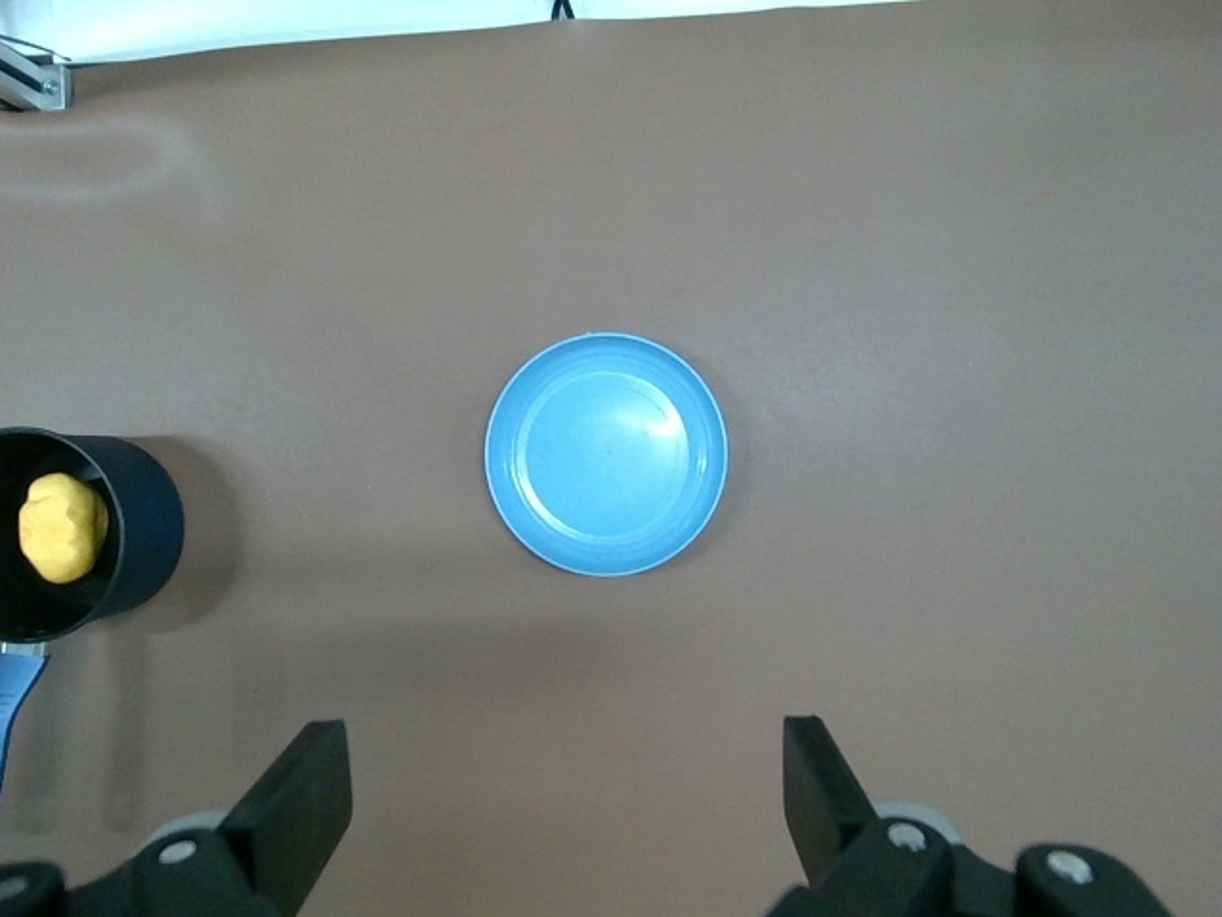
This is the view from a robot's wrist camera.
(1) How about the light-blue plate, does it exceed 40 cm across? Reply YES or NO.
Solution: NO
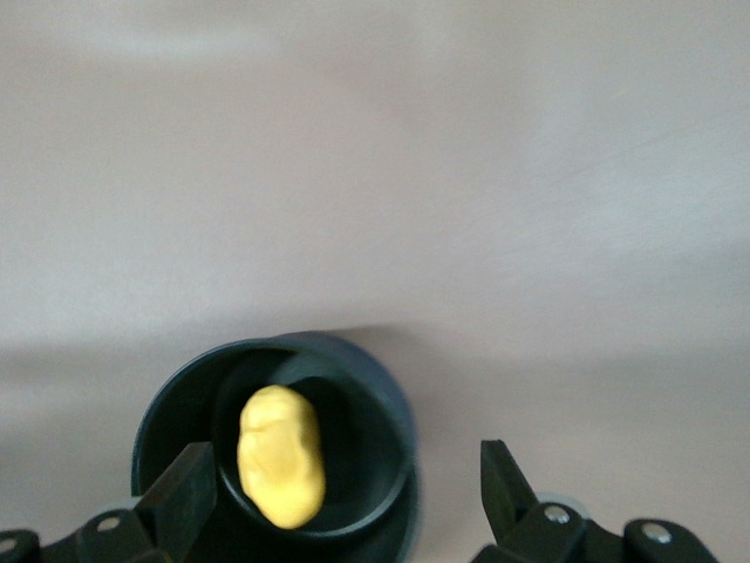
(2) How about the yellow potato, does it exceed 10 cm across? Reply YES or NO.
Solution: NO
